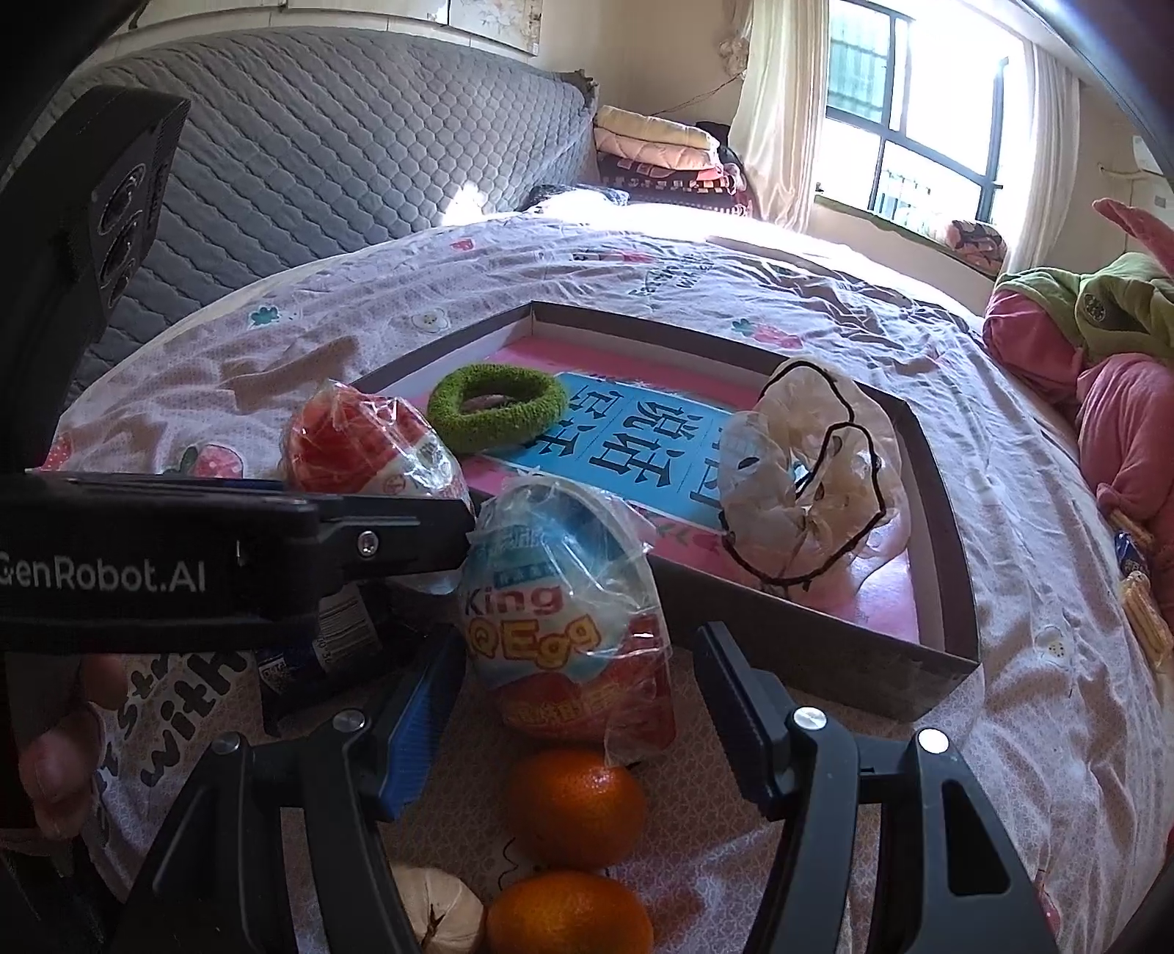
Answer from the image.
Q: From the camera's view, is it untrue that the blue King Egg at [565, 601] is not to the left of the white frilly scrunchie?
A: yes
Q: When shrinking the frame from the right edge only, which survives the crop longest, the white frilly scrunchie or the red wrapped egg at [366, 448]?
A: the red wrapped egg
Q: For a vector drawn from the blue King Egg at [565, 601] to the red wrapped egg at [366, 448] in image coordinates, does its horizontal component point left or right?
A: left
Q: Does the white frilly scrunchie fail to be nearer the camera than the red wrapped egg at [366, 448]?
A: yes
